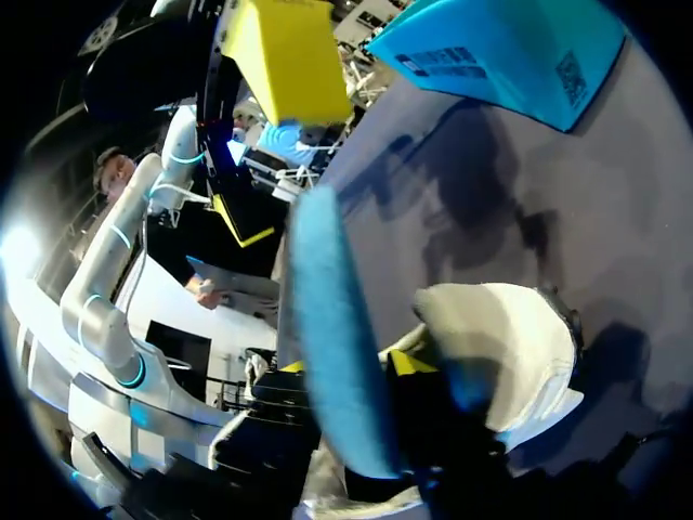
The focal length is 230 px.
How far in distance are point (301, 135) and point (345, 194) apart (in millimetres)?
2288

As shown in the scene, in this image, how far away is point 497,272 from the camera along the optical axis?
15.5cm

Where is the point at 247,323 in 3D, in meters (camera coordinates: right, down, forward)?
(-1.625, 0.809, 2.889)

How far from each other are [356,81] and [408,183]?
3041 mm

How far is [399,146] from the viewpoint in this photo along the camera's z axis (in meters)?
0.344

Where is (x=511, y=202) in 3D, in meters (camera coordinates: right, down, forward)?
(0.127, -0.054, 0.157)

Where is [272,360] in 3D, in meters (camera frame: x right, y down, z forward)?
(-0.872, 0.916, 1.976)

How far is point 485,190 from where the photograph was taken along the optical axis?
0.601ft

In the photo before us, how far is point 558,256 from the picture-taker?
0.114 metres

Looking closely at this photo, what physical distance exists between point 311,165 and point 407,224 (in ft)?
10.294

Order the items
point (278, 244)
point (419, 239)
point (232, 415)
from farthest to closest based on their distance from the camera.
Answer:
point (278, 244), point (232, 415), point (419, 239)

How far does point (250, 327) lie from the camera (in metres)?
2.890

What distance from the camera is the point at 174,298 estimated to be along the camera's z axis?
2.259 m

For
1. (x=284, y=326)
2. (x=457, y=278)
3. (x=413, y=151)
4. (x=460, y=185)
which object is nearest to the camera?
(x=457, y=278)

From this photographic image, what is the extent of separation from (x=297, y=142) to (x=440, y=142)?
2641 mm

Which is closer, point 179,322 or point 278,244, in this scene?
point 278,244

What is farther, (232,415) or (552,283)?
(232,415)

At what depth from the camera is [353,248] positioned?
1.189 feet

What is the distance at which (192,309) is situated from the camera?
2.379 metres

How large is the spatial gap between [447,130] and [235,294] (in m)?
2.966

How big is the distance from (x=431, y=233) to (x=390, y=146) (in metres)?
0.234

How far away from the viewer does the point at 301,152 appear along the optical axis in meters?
2.726

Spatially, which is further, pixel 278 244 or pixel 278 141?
pixel 278 141
